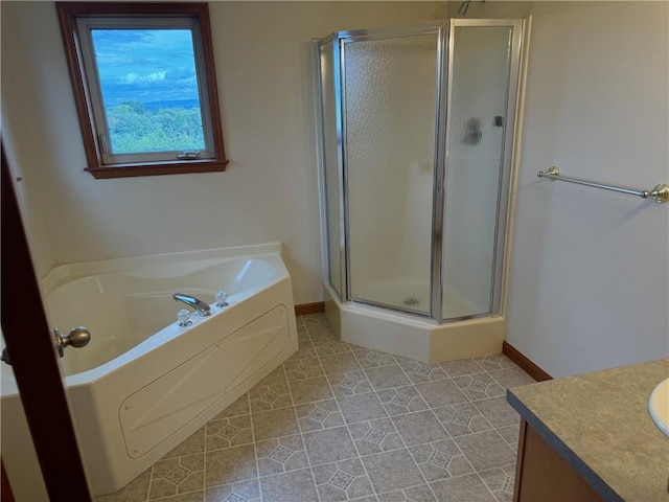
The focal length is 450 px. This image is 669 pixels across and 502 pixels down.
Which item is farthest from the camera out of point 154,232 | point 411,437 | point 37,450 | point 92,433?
point 154,232

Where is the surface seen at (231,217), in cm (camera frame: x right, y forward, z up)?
(-67, 293, 22)

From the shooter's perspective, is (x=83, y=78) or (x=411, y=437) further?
(x=83, y=78)

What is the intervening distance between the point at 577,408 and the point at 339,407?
4.76ft

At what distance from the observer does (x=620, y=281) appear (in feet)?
5.89

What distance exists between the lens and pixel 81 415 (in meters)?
1.68

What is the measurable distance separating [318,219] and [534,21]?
65.3 inches

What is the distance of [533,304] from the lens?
2328 mm

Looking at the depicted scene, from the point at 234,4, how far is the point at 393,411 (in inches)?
93.3

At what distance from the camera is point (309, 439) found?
201 cm

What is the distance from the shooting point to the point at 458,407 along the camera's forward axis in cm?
218

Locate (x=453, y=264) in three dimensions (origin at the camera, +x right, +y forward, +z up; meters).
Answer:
(0.69, 2.60, -0.08)

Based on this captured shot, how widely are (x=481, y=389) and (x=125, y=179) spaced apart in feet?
7.66

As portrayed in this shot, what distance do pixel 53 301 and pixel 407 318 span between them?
1.96 meters

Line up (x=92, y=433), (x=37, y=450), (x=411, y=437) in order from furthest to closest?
(x=411, y=437), (x=92, y=433), (x=37, y=450)

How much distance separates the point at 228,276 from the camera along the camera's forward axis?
2.91m

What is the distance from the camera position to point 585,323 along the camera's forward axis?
2002mm

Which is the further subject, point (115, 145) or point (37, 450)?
point (115, 145)

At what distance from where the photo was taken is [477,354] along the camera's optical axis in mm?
2604

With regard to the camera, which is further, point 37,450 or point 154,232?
point 154,232

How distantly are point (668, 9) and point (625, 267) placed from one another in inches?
35.6

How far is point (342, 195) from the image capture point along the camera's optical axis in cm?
269

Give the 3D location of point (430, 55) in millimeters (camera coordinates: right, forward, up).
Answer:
(520, 2439, 1059)
